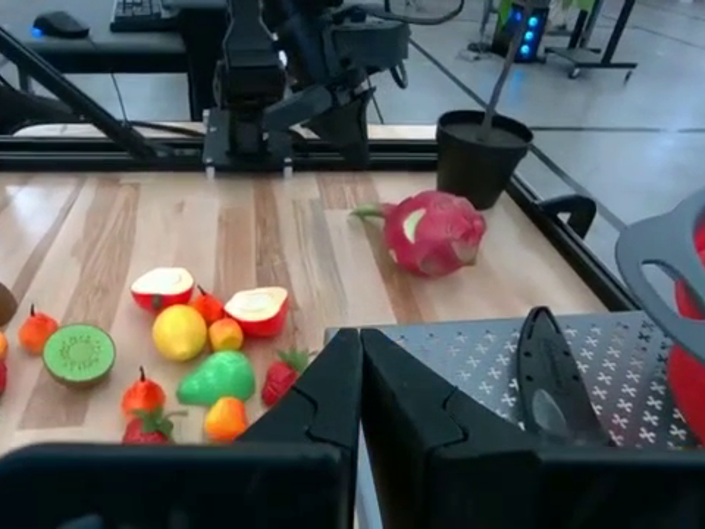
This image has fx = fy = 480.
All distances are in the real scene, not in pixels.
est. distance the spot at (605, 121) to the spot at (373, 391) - 156.9 inches
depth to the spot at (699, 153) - 125.3 inches
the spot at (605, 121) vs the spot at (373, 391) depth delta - 134.5 inches
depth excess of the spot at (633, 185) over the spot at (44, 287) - 89.9 inches
